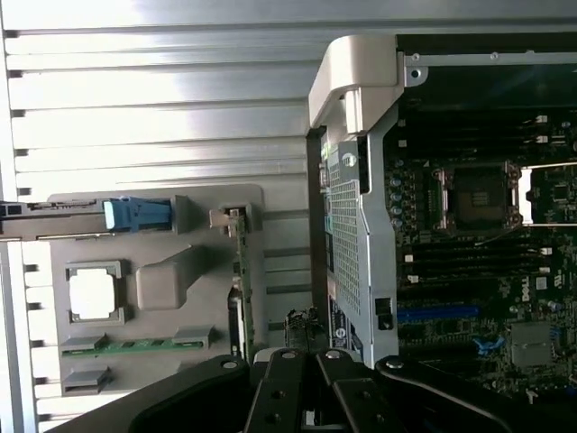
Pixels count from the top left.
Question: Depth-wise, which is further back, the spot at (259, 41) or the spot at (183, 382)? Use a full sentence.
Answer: Depth comparison of the spot at (259, 41) and the spot at (183, 382): the farther is the spot at (259, 41).

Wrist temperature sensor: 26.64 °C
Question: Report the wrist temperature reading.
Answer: The wrist temperature is 26.64 °C.

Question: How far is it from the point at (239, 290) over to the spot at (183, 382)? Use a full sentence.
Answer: The vector from the point at (239, 290) to the spot at (183, 382) has a length of 20.5cm.

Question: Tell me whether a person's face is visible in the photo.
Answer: No, there is no face in the photo.

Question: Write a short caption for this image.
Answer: A robot gripper above an open computer and a tray of parts.

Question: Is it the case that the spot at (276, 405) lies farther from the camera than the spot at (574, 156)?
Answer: No.

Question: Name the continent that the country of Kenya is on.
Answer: Kenya is in Africa.

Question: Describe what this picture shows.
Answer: A black gripper reaches over a ribbed metal surface, with an open computer case and its circuit board on the right and a grey tray of computer parts on the left.

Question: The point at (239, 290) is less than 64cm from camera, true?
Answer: Yes.

